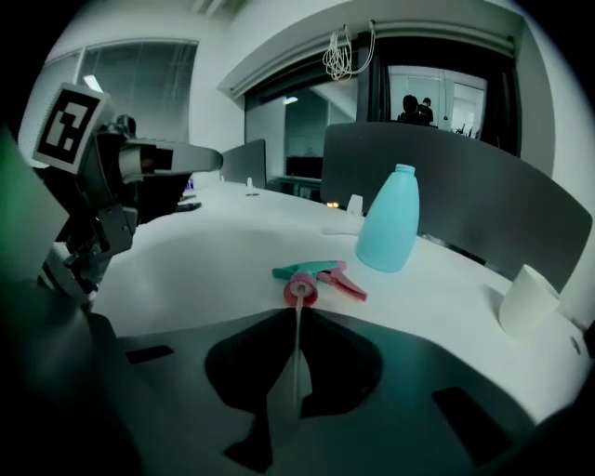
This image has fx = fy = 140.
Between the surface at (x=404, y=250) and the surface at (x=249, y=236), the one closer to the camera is the surface at (x=404, y=250).
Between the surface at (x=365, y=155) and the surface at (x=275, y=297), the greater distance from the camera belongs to the surface at (x=365, y=155).
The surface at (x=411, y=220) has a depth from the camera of 0.145 m.
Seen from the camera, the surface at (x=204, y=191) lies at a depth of 0.726 m.
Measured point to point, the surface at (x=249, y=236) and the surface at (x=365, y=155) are 0.339 m apart.
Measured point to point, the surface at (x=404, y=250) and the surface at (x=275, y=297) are 0.173 m apart.
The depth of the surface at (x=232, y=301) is 0.130 m.
